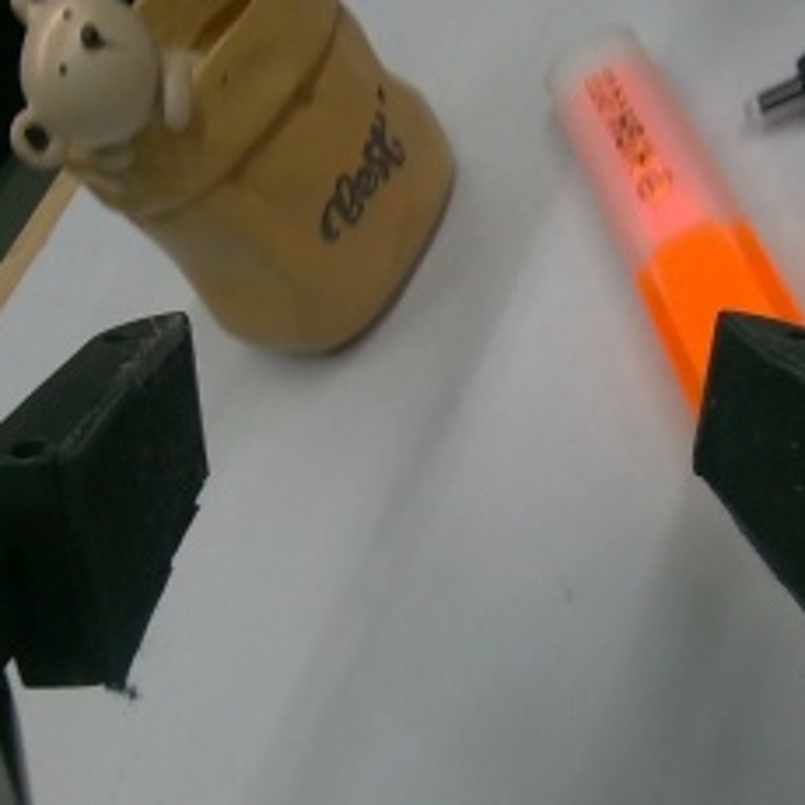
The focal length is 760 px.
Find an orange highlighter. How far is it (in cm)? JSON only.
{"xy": [694, 250], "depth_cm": 14.6}
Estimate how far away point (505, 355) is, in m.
0.179
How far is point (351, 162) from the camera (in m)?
0.180
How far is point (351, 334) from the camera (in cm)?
20.4
